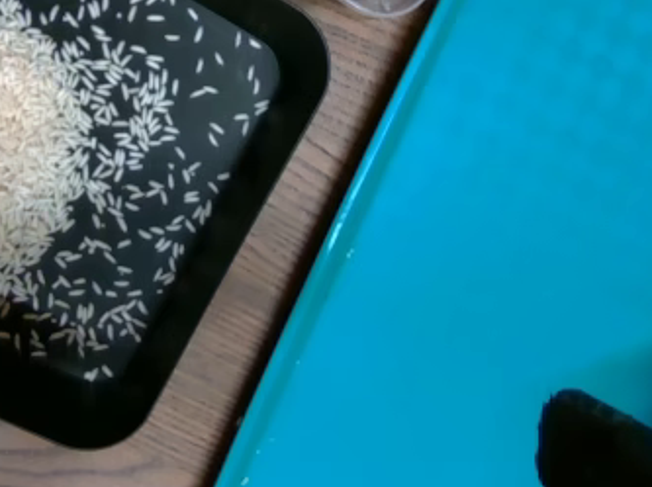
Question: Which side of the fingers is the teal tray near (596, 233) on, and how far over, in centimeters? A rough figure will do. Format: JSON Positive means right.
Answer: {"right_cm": 17}

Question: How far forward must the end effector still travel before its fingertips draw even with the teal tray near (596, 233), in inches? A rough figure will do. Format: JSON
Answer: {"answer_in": 7}

